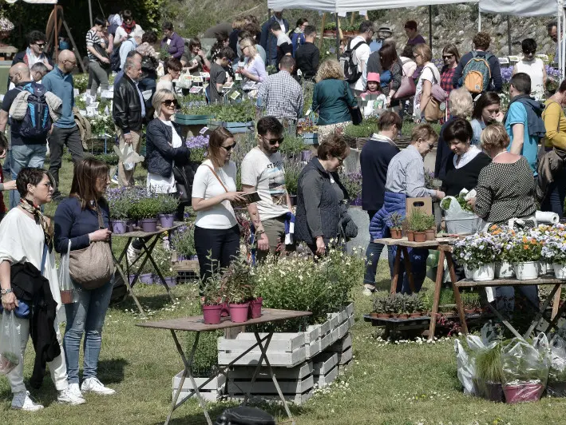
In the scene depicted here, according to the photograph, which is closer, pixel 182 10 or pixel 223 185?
pixel 223 185

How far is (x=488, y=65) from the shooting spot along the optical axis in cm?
1945

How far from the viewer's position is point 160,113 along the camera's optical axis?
1549cm

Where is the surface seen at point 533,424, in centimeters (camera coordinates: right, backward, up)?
(146, -890, -123)

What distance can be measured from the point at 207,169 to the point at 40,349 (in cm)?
220

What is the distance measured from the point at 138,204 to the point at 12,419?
4911 millimetres

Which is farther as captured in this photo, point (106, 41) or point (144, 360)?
point (106, 41)

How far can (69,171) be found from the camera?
23.6 meters

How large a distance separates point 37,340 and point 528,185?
12.6 ft

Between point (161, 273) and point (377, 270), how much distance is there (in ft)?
8.14

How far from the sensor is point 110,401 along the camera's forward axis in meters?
10.4

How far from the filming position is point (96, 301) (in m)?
10.4

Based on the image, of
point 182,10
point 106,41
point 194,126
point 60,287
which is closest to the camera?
point 60,287

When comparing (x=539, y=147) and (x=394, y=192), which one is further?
(x=539, y=147)

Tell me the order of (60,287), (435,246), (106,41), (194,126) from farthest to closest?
(106,41), (194,126), (435,246), (60,287)

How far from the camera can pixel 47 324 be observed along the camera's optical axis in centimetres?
993

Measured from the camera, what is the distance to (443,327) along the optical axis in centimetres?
1217

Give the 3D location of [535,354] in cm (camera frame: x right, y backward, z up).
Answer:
(156, -946, -88)

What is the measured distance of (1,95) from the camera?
3029 centimetres

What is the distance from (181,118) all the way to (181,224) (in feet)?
21.8

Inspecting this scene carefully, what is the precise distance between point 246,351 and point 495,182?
277cm

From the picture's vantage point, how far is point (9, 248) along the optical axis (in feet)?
32.3

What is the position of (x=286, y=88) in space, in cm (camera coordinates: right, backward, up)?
(4, -1967, 160)
